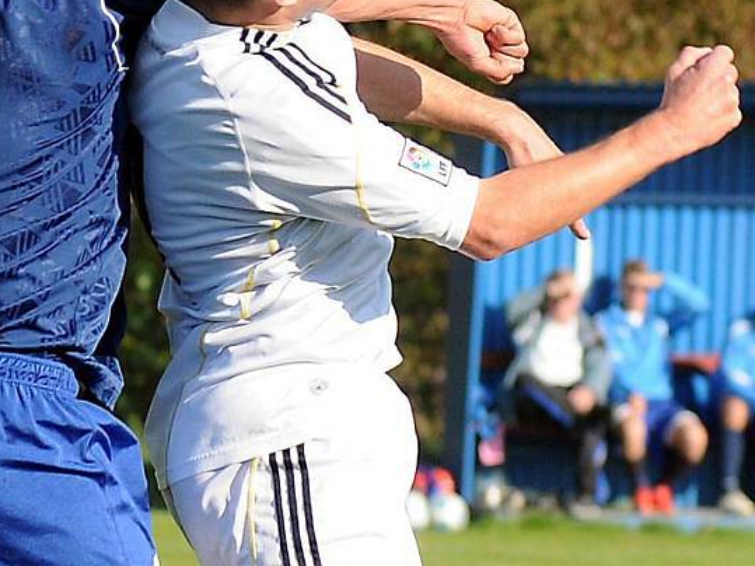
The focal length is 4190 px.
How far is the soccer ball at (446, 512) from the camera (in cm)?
2296.9
